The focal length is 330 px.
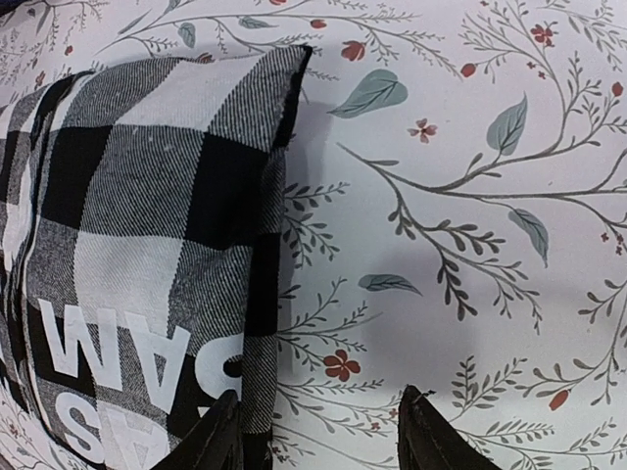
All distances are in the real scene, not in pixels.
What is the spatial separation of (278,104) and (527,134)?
0.103 meters

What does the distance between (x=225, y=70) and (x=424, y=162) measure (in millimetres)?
84

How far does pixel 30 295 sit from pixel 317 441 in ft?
0.456

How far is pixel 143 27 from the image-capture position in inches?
6.44

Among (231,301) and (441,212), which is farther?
(441,212)

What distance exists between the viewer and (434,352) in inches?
4.81

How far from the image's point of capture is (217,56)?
150 millimetres

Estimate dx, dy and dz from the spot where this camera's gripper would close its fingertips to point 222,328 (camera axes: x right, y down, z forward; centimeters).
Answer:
(-2.9, -2.4, 0.0)

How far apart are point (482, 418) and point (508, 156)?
0.366ft

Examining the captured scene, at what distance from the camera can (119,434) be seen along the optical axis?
0.099 meters

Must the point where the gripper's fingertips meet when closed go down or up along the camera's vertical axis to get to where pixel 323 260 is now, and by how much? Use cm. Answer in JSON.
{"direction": "up", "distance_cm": 4.1}

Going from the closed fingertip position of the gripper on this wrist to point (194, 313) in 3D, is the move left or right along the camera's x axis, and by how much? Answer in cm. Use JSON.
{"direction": "left", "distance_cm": 3.8}

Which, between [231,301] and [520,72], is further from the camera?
[520,72]

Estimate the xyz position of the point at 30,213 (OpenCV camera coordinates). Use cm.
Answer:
(-12.0, -0.8, 10.6)

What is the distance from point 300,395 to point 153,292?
77 millimetres

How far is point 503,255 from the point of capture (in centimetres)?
11.9

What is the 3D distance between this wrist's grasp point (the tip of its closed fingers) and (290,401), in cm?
4.6

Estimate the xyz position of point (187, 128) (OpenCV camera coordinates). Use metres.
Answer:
(-0.040, -0.033, 0.095)

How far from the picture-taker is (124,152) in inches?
3.79

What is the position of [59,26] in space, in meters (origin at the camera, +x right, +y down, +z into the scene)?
(-0.220, -0.177, 0.189)

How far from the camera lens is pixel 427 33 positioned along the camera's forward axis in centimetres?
12.9

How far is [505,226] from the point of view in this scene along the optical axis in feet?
0.391

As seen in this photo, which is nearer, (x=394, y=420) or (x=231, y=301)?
(x=231, y=301)

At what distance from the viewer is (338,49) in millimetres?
137

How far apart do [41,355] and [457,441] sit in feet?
0.503
